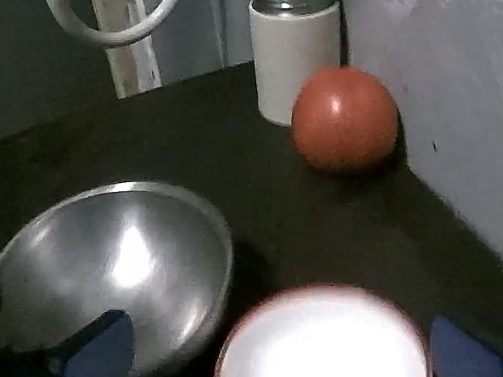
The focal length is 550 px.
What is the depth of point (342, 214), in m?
0.354
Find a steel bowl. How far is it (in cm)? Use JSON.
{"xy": [129, 264], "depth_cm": 29.9}
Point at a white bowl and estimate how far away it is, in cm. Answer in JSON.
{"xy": [324, 375], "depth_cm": 23.6}
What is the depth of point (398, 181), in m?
0.375
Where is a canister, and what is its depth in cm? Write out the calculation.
Location: (293, 49)
Opposite edges: (252, 51), (346, 42)
Size in pixels = √((346 − 252)² + (51 − 42)²) = 94 px
Real size ≈ 7.2 cm
Depth = focal length × real size ÷ size in pixels = 550 × 7.2 ÷ 94 = 42.1 cm
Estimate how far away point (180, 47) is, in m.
0.748
